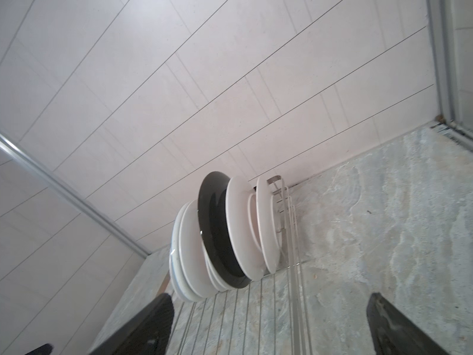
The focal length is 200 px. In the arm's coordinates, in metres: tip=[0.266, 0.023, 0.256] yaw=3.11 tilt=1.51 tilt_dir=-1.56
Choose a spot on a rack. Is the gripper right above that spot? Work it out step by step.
Rack: at (295, 307)
Spot straight below the gripper: below the image
Error right in the image ~ -0.084 m
Error up in the image ~ 0.149 m
Image right, in the arm's axes = (cos(yaw), sin(yaw)) = (cos(3.11), sin(3.11)) = (-1.000, 0.032)
Image up, in the arm's axes = (-sin(yaw), cos(yaw)) = (-0.032, -1.000)
Move = error right * image right + error up * image up = -0.084 * (-1.000, 0.032) + 0.149 * (-0.032, -1.000) = (0.079, -0.152) m
Target = tip + move = (0.266, 0.023) + (0.079, -0.152) = (0.345, -0.129) m
Length of the move = sqrt(0.079**2 + (-0.152)**2) = 0.171 m
Lined up (within 0.02 m)? 0.171 >= 0.02, so no
